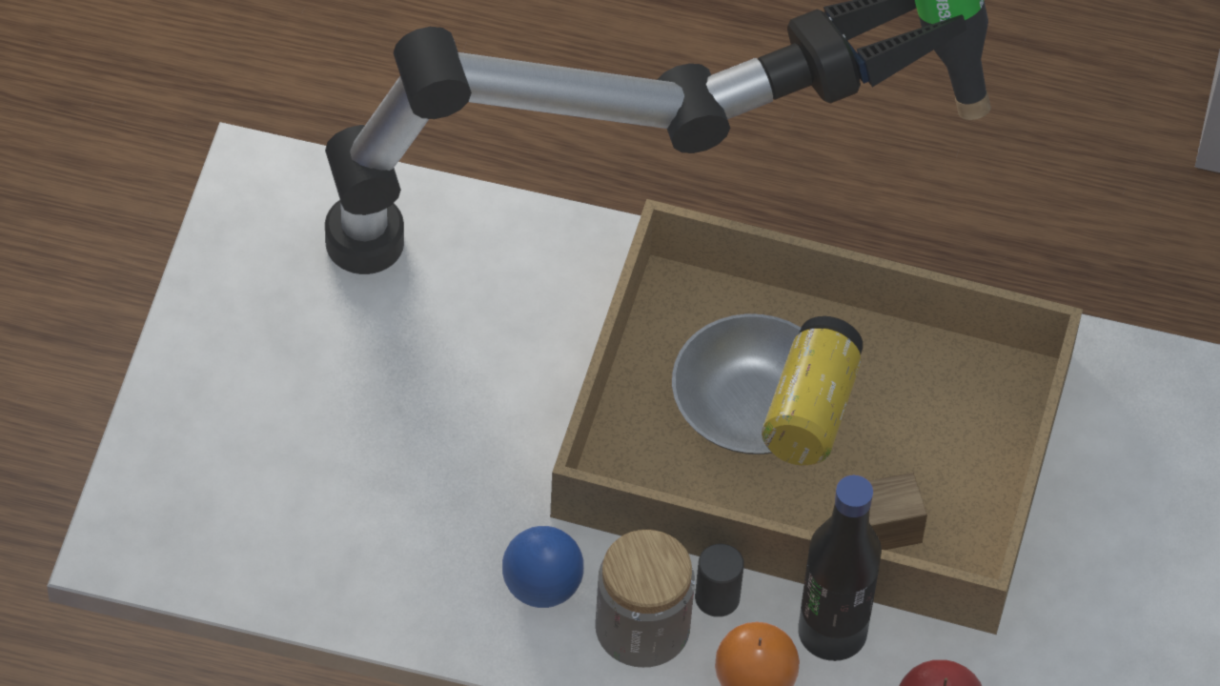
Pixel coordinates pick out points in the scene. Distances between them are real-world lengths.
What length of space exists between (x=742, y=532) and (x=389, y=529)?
31.0 centimetres

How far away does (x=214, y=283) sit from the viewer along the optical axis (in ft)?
12.536

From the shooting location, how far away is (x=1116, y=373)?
3800 mm

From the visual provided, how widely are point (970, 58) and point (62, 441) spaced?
133.4cm

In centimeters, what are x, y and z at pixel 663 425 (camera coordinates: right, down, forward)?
(4.8, 7.3, 375.0)

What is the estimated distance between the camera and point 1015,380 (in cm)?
378.9

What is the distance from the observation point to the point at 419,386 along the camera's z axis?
3.768 meters

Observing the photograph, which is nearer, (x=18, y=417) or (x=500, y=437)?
(x=500, y=437)

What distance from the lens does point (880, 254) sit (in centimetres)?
486.7

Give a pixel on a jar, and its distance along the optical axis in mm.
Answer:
(644, 598), 3535 mm

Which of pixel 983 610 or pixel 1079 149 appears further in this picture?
pixel 1079 149

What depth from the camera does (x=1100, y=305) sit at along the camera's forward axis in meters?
4.839

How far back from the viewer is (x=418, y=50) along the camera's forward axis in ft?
11.955

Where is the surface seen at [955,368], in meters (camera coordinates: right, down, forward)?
(0.309, 0.023, 3.794)

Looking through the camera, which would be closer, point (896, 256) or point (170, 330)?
point (170, 330)

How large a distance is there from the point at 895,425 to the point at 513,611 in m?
0.388

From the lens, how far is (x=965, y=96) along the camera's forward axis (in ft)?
12.596

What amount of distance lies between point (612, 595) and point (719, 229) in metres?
0.407
